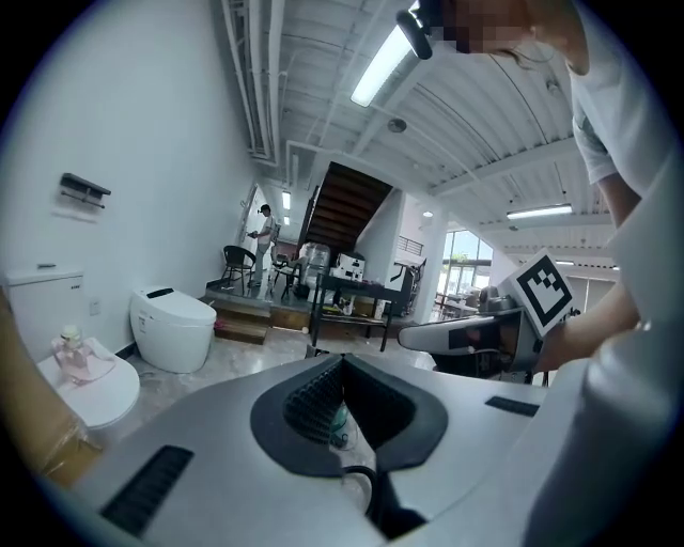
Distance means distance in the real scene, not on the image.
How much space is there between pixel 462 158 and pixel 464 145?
26.0cm

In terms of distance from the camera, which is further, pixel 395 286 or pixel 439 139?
pixel 395 286

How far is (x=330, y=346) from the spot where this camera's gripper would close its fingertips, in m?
1.970

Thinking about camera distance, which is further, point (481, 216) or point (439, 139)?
point (481, 216)

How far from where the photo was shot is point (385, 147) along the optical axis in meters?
1.996

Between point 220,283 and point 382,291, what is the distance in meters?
2.508

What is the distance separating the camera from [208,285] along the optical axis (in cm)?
194.3

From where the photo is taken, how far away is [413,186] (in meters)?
2.436

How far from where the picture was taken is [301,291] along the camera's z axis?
9.772ft

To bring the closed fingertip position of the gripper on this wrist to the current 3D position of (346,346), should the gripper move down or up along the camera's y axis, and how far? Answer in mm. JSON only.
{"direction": "down", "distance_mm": 865}

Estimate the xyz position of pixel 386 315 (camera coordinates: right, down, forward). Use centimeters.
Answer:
(85.4, 75.0, 291.7)

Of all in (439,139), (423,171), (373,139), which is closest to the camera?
(439,139)

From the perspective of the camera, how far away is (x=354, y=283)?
179.7 cm

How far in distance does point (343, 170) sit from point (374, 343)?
2927 mm

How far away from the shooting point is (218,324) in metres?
1.436

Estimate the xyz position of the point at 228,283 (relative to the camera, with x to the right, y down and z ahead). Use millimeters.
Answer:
(-1934, 136, 2459)

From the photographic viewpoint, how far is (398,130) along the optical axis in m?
1.302

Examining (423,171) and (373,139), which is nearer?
(373,139)

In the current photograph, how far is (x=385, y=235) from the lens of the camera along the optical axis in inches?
119.05

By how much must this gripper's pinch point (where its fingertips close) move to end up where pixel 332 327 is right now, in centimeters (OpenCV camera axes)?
(-12.0, 69.9, 217.2)

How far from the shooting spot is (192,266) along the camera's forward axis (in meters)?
1.477

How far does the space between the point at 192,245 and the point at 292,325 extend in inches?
61.67

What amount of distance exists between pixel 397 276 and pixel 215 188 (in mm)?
3226

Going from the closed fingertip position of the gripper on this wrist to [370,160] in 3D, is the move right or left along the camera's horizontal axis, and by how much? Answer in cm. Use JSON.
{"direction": "right", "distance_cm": 45.8}

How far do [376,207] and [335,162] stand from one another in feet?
4.317

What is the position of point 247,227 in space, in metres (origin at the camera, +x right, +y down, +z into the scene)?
(-1.961, -1.029, 3.058)

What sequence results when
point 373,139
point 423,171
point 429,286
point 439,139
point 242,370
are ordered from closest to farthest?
point 242,370 < point 439,139 < point 373,139 < point 423,171 < point 429,286
